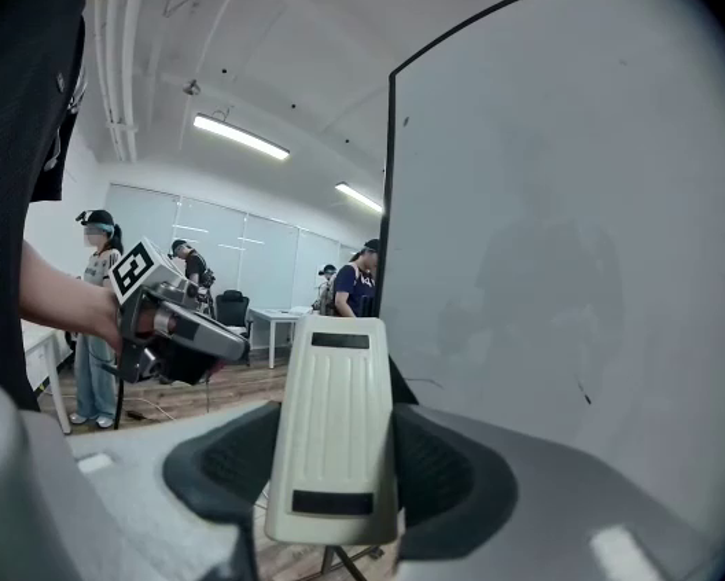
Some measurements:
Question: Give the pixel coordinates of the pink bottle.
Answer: No pink bottle in view, so I can't say.

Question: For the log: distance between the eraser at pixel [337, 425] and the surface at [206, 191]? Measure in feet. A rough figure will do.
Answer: roughly 15 feet

